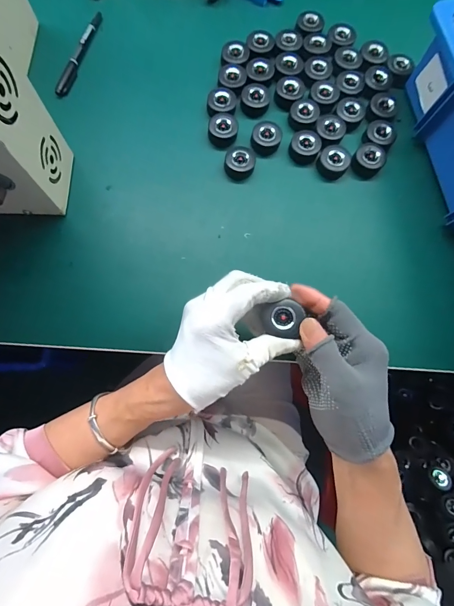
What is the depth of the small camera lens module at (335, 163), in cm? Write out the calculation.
Opposite edges: (333, 145), (333, 180)
Real size parallel to the image plane ≈ 4.5 cm
Size in the image = 180 - 145 = 35 px
Focal length ≈ 320 px
Distance from the camera = focal length × real size / size in the image = 320 × 4.5 / 35 = 41.1 cm
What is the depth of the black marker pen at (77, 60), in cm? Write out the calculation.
Opposite edges: (100, 12), (58, 97)
Real size parallel to the image plane ≈ 13.1 cm
Size in the image = √((100 - 58)² + (97 - 12)²) = 95 px
Distance from the camera = focal length × real size / size in the image = 320 × 13.1 / 95 = 44.1 cm
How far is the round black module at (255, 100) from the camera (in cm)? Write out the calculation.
Opposite edges: (254, 83), (254, 118)
Real size parallel to the image plane ≈ 4.7 cm
Size in the image = 118 - 83 = 35 px
Distance from the camera = focal length × real size / size in the image = 320 × 4.7 / 35 = 43.0 cm
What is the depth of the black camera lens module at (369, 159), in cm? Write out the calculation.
Opposite edges: (378, 146), (358, 176)
Real size parallel to the image plane ≈ 4.6 cm
Size in the image = √((378 - 358)² + (176 - 146)²) = 36 px
Distance from the camera = focal length × real size / size in the image = 320 × 4.6 / 36 = 40.9 cm
